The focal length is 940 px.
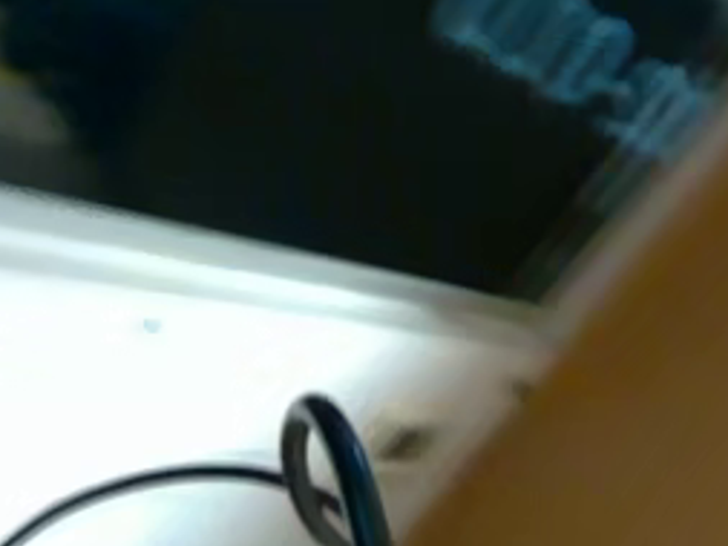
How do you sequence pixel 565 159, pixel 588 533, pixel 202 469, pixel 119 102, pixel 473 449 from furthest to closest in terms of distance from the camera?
pixel 473 449, pixel 588 533, pixel 565 159, pixel 202 469, pixel 119 102

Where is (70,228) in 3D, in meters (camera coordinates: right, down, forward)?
(-0.194, -0.028, 0.643)

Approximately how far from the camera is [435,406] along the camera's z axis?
104.1 centimetres

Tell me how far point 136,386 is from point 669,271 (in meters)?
0.60

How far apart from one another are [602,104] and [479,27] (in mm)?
212

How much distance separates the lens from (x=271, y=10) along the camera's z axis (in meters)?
0.65

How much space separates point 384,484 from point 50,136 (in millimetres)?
625

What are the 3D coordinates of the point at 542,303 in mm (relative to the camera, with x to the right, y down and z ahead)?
(213, 37, 1102)

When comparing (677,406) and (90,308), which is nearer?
(90,308)

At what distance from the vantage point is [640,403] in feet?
3.36

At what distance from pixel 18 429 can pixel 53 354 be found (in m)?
0.08

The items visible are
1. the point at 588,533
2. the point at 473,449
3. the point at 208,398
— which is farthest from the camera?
the point at 473,449

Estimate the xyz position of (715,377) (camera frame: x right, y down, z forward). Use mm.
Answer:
(377, 112, 973)

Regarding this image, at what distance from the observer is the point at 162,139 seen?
2.186 feet

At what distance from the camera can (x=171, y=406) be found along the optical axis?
799 millimetres

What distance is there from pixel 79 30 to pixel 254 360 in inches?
12.99

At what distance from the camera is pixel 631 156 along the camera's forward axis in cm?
101.2

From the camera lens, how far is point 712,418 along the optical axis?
96.8 centimetres

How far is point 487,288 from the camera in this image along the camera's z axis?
1021 millimetres

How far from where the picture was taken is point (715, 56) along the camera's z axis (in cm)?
97.0

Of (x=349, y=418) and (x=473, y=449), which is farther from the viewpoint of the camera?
(x=473, y=449)

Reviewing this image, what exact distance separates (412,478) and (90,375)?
0.51 metres
